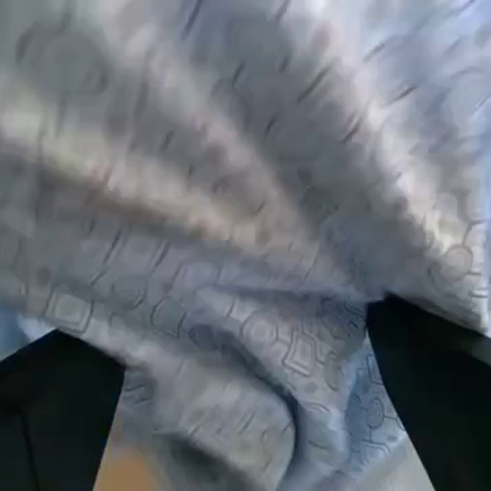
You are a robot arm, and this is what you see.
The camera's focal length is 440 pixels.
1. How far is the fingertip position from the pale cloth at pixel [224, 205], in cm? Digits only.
4
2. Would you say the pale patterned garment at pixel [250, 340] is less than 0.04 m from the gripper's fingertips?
yes
